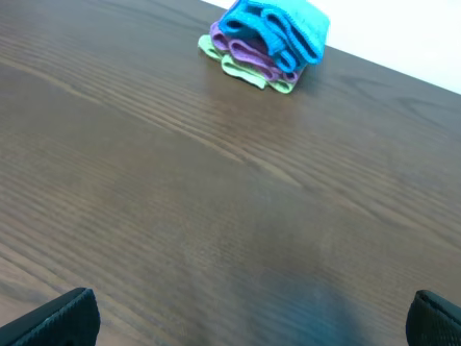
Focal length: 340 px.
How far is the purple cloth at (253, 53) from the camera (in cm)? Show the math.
Actual size: about 12.4 cm
Edge pixels: (211, 27), (297, 81)
Apparent size = sqrt((297 - 211)^2 + (81 - 27)^2) = 102 px
Depth = focal length * actual size / apparent size = 340 * 12.4 / 102 = 41.3 cm
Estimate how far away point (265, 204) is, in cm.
30.0
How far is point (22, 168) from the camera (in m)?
0.274
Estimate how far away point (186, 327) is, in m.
0.215
